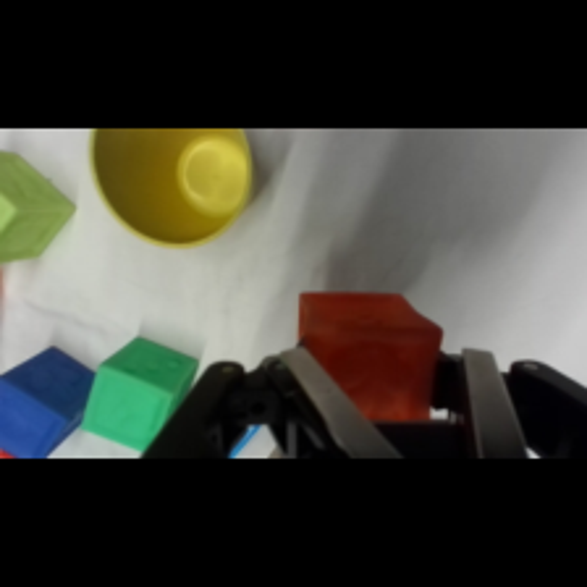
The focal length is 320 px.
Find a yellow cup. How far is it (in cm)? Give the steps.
Position in the image: (174, 182)
Edges: (98, 186), (250, 186)
Apparent size = 250 - 98 = 152 px
Real size ~ 9.7 cm
Distance = focal length * real size / apparent size = 320 * 9.7 / 152 = 20.4 cm
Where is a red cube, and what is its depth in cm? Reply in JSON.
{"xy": [368, 352], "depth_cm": 12.5}
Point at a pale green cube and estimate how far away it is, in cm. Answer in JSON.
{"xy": [27, 208], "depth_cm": 19.8}
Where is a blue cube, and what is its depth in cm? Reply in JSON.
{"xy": [43, 399], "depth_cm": 22.9}
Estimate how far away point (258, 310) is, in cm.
25.1
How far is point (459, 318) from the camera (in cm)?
24.5
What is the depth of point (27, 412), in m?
0.230
